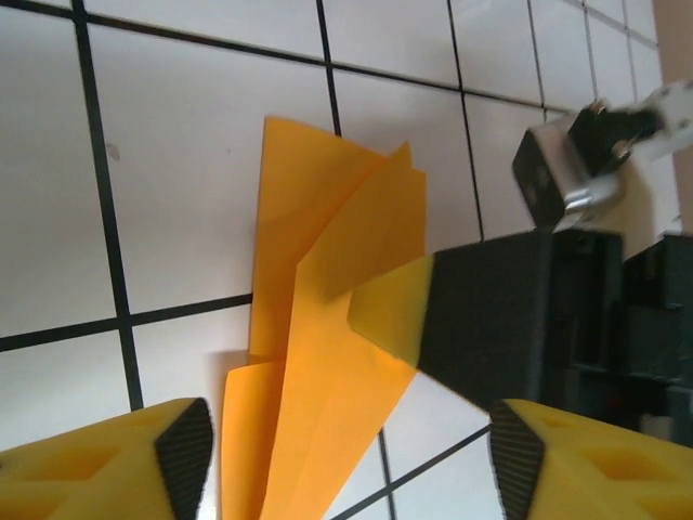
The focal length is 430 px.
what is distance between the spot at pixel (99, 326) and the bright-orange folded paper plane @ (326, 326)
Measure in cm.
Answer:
approximately 8.6 centimeters
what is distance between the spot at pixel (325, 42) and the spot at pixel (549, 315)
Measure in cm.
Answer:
approximately 15.3 centimeters
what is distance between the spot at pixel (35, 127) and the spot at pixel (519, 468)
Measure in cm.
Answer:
approximately 15.7 centimeters
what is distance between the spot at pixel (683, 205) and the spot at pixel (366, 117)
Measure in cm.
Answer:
approximately 49.5 centimeters
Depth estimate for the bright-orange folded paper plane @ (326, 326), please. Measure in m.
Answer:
approximately 0.183 meters
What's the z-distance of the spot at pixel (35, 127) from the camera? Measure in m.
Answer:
approximately 0.128 meters
